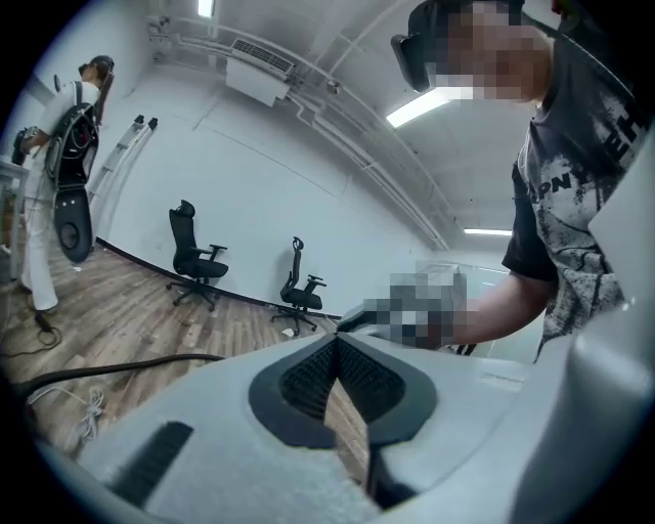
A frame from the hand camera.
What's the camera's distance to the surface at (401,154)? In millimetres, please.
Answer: 2422 millimetres
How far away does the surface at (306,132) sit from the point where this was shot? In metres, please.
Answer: 2.035 metres
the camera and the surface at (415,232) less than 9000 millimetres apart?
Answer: Yes
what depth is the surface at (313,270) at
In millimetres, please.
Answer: 2506 millimetres
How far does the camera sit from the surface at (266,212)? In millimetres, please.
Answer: 2004 millimetres
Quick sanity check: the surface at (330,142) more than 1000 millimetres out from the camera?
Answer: Yes
